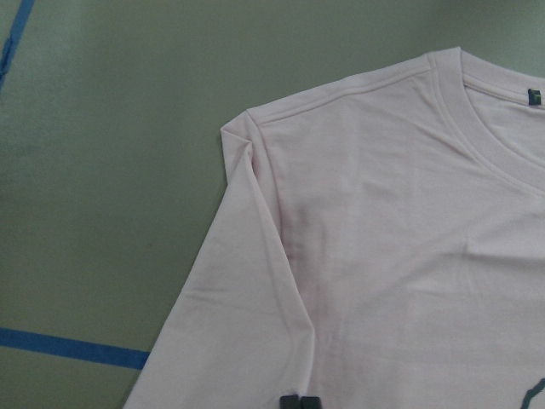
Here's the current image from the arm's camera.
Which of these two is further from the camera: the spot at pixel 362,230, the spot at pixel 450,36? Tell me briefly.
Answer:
The spot at pixel 450,36 is farther.
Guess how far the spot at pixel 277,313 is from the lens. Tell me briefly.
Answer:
It's about 0.229 m away.
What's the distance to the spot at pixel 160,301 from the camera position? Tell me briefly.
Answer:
The camera is 0.233 m from the spot at pixel 160,301.
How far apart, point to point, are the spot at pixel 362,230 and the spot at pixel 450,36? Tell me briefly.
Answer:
Looks like 0.157 m.
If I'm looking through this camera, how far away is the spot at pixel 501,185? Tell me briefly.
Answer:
Estimated at 0.248 m.
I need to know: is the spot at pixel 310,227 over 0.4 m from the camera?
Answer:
no
